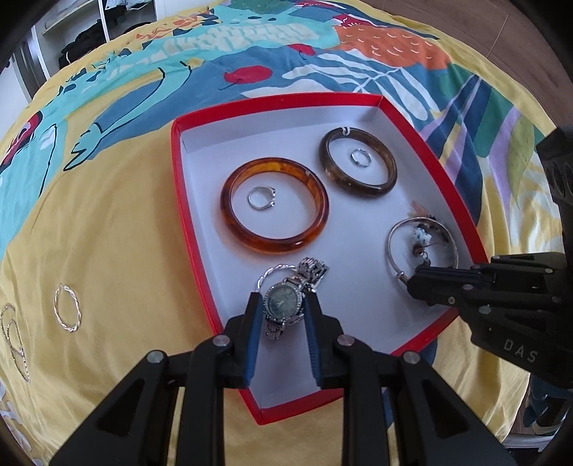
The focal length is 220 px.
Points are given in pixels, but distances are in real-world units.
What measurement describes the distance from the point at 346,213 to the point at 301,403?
0.429ft

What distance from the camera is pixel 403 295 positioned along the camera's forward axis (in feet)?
0.47

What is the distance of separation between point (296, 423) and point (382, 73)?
44.8 centimetres

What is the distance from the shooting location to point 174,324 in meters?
0.12

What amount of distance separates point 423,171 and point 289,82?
0.576 ft

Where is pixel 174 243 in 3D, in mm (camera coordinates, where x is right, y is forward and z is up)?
(-76, 135, -7)

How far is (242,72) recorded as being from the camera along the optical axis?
231 mm

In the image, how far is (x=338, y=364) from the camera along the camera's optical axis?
0.07 meters

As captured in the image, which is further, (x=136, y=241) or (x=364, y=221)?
(x=364, y=221)

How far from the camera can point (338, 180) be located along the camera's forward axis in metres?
0.17

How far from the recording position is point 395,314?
0.452 ft

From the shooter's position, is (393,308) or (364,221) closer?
(393,308)

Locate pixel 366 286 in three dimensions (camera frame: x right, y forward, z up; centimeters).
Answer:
(5.6, 14.3, -3.7)

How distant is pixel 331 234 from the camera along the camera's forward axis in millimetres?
154

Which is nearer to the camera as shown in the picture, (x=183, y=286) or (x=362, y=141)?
(x=183, y=286)

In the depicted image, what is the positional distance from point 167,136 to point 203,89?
0.297ft

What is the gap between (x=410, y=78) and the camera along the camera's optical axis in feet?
0.88

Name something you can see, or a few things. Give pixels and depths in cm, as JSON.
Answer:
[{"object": "red box", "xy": [322, 98], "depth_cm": 17.0}, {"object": "watch", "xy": [280, 304], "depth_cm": 12.6}]
